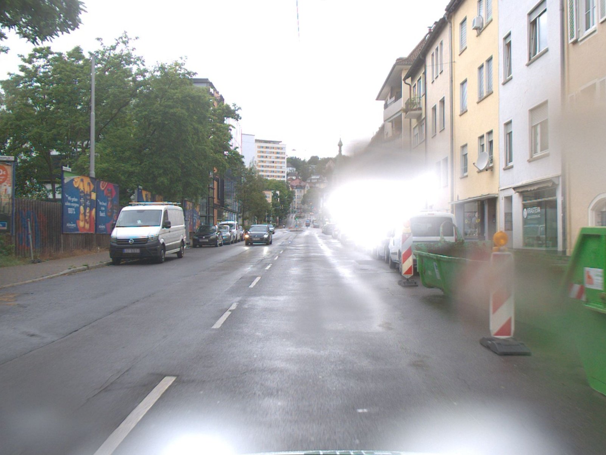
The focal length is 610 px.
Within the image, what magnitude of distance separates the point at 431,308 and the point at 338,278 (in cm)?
596

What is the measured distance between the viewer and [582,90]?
58.4 ft

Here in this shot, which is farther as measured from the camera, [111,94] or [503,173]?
[111,94]

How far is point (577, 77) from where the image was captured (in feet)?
59.1

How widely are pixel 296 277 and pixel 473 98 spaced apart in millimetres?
16121

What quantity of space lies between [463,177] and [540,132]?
948cm

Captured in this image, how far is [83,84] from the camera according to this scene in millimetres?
41032

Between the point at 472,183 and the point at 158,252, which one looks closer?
the point at 158,252

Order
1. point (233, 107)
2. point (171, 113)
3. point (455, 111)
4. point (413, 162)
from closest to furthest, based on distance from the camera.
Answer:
1. point (455, 111)
2. point (171, 113)
3. point (413, 162)
4. point (233, 107)

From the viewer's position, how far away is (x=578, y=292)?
6.09 m

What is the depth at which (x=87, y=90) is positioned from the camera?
41.0 meters

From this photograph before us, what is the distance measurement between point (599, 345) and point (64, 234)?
24.7 m

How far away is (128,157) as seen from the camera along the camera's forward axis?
133 ft

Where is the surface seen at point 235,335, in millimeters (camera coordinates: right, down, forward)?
(-883, 1339, 7980)

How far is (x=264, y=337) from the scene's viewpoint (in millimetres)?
7825

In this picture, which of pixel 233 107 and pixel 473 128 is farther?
pixel 233 107

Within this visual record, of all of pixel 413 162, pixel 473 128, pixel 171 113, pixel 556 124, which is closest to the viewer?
pixel 556 124

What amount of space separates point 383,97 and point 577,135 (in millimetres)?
42826

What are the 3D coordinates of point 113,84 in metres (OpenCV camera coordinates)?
(-12.76, -9.18, 41.63)

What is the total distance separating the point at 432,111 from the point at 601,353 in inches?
1299

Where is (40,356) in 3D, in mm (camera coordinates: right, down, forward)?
(-2893, 1354, 6831)

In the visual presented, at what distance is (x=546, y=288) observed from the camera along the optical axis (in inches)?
323

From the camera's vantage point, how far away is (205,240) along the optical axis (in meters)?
40.1
